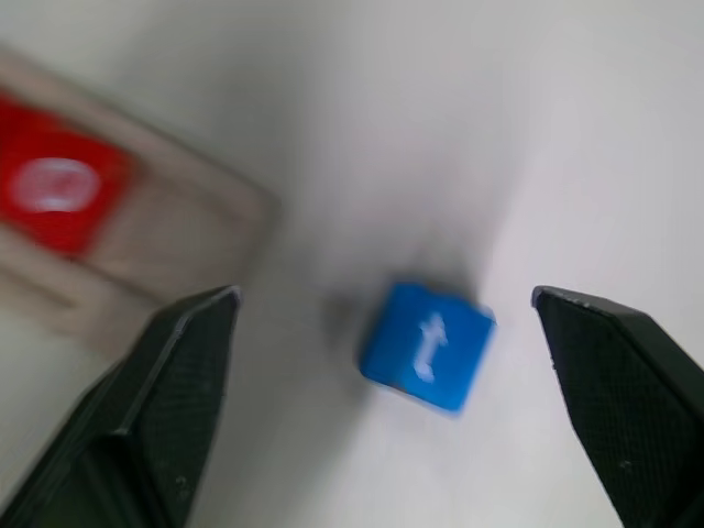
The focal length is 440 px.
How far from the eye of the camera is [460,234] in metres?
0.17

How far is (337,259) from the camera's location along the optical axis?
0.16 meters

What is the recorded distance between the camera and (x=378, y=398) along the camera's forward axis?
150 millimetres

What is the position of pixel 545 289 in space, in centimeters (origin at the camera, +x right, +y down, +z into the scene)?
(4.5, 0.6, 9.8)

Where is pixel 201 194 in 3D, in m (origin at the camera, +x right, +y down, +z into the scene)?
(-0.053, -0.025, 0.158)

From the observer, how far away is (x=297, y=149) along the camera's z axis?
0.17m

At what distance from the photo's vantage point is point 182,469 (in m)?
0.07

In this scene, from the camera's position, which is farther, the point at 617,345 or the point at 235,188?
the point at 235,188

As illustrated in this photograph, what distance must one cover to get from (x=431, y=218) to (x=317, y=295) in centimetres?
5.3

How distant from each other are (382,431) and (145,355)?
0.10 metres

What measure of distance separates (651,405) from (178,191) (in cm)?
14.8

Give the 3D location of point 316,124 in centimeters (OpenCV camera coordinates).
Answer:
(-1.2, -5.6, 17.3)

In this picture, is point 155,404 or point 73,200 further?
point 73,200

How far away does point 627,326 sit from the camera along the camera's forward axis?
0.234ft

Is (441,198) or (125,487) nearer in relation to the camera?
(125,487)

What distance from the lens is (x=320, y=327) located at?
154mm

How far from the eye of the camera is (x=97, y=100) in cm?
15.9

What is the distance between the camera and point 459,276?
0.16 metres

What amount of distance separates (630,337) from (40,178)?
161mm

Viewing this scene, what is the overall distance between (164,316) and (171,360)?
0.01 metres

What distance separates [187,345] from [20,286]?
10.7 cm
